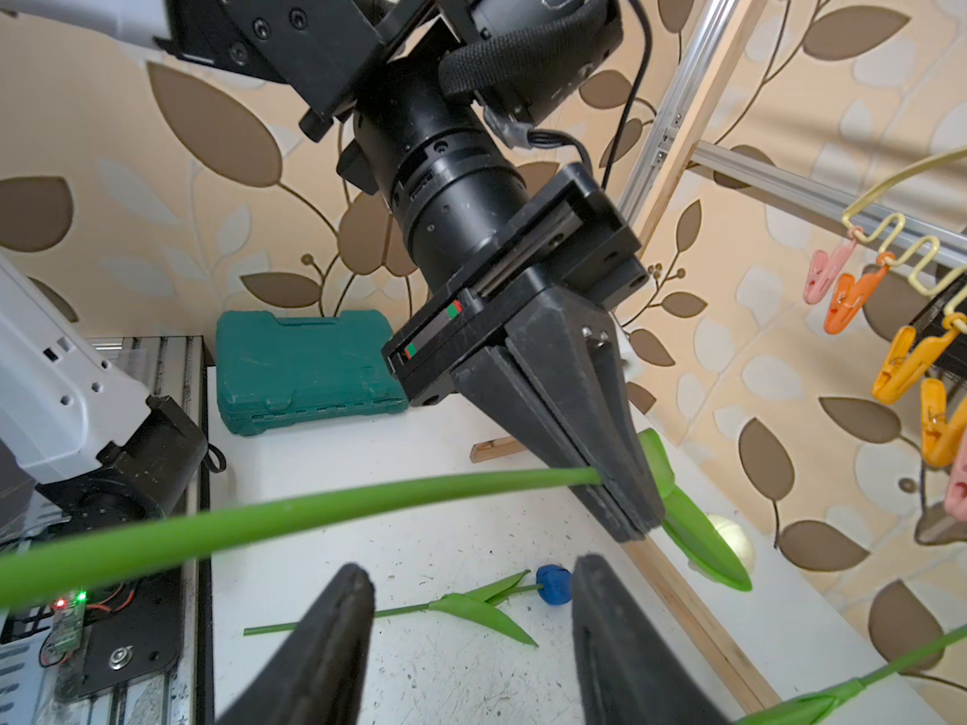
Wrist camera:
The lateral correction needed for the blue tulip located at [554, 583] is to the right.
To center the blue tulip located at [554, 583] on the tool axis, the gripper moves 3.6 in right and 12.0 in down.
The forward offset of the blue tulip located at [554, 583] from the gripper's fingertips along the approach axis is 8.7 in.
